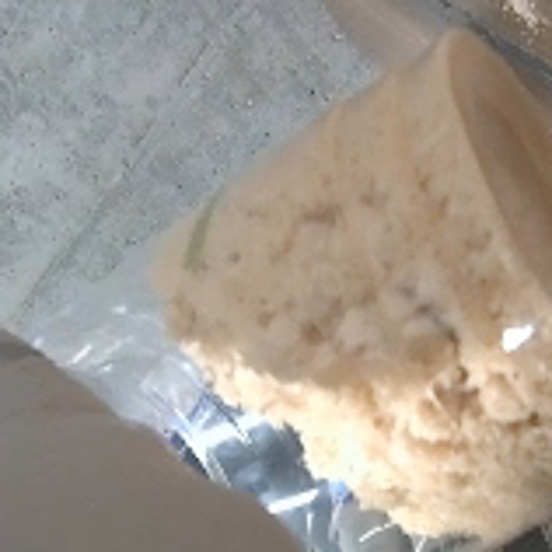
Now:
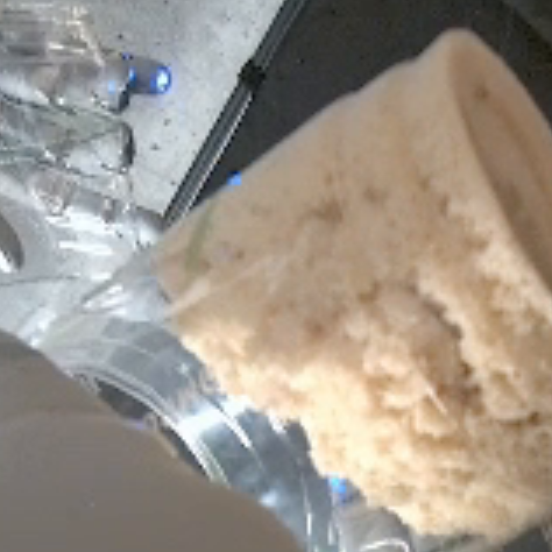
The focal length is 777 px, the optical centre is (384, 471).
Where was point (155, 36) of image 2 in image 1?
hidden
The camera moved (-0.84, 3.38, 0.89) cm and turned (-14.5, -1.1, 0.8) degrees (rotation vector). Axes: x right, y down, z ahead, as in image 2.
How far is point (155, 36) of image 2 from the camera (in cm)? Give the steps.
Same point in image 1: hidden, so can't triangulate
Depth ≈ 87.1 cm
